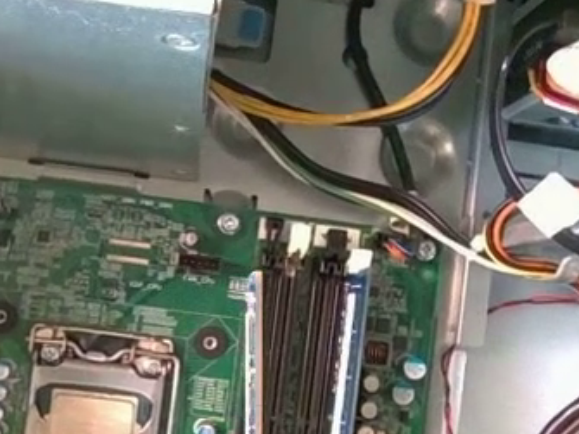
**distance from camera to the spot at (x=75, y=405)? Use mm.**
approximately 226 millimetres

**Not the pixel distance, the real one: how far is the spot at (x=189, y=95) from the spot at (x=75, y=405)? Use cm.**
approximately 12.8 centimetres

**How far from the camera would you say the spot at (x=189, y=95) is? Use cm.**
approximately 15.3 centimetres

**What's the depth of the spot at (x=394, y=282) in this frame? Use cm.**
approximately 25.6 centimetres

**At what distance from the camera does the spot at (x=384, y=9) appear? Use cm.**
approximately 28.0 centimetres

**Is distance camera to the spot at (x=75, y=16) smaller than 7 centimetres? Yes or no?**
no

